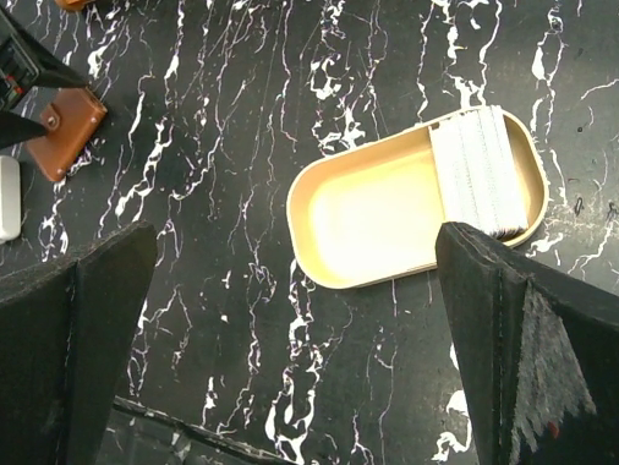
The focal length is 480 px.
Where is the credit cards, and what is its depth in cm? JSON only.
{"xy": [486, 173], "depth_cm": 31.5}
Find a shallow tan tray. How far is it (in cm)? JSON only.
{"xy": [351, 226], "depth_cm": 40.5}
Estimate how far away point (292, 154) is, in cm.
44.4
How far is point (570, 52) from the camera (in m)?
0.366
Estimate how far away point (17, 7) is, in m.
0.672
